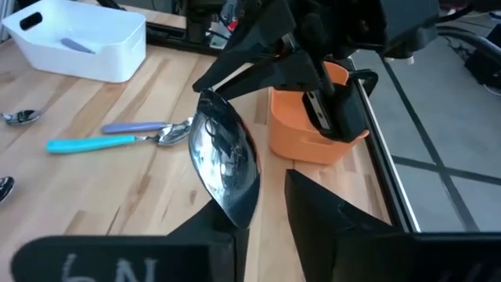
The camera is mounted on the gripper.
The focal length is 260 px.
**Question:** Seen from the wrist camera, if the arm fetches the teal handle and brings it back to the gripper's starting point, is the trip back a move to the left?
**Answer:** No

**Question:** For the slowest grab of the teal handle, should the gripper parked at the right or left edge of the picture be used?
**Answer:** Right

